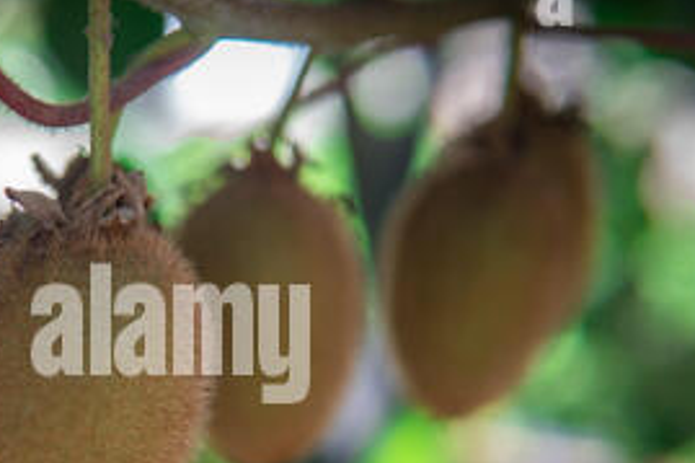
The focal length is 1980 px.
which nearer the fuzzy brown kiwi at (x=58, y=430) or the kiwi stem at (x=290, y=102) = fuzzy brown kiwi
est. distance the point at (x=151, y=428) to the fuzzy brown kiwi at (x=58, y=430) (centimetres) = 1.5
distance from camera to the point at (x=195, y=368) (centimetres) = 30.6
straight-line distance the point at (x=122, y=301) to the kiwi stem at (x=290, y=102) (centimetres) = 7.8
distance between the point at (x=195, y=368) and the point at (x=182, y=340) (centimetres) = 0.5
